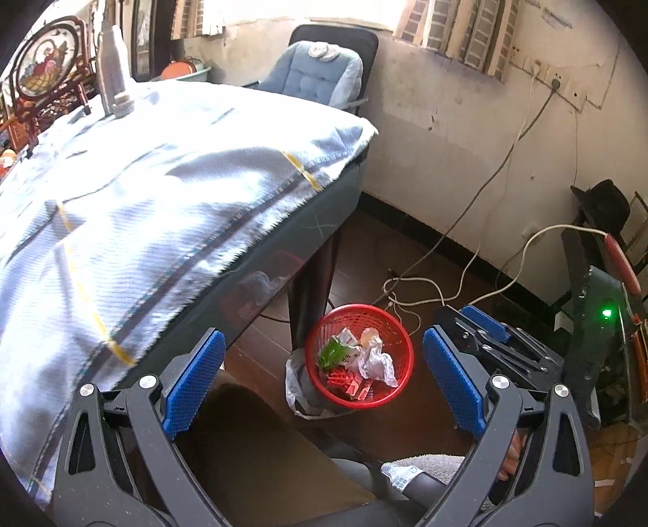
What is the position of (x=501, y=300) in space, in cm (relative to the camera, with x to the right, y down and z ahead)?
(92.1, 20.7, 104.5)

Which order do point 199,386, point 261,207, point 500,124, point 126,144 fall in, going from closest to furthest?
1. point 199,386
2. point 261,207
3. point 126,144
4. point 500,124

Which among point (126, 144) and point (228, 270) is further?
point (126, 144)

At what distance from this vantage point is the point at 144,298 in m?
0.097

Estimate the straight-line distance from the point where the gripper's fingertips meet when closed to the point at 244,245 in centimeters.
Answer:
6.2

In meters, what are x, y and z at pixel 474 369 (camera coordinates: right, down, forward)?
(0.055, 0.040, 0.074)

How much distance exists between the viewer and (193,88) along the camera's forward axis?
11.54 inches

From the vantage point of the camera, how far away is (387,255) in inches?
46.27

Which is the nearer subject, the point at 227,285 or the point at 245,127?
the point at 227,285

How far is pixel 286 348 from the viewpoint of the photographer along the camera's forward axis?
84.8 centimetres

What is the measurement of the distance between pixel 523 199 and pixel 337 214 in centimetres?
92.2

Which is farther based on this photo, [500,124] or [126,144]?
[500,124]

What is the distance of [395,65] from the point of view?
687mm

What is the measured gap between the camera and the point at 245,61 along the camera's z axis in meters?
0.964

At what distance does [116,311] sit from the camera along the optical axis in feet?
0.287

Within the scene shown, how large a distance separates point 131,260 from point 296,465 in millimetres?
298

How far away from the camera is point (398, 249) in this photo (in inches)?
47.17

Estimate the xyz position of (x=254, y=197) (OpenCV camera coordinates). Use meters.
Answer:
(-0.042, -0.038, 0.144)

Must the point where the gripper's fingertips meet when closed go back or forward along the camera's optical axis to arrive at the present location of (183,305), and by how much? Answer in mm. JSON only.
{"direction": "back", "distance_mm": 23}

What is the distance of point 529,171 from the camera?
0.654 metres

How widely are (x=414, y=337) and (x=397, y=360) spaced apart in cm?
53.0

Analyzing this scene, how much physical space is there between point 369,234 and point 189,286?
117.6 centimetres

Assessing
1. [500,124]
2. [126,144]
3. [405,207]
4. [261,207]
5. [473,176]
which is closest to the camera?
[261,207]

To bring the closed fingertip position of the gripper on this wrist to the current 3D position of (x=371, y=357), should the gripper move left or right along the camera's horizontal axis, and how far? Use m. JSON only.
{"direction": "right", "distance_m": 0.099}

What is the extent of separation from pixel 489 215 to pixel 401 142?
479 millimetres

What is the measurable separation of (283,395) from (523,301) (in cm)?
123.3

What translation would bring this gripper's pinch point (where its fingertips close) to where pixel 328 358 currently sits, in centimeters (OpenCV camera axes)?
(0.9, 17.2, 37.3)
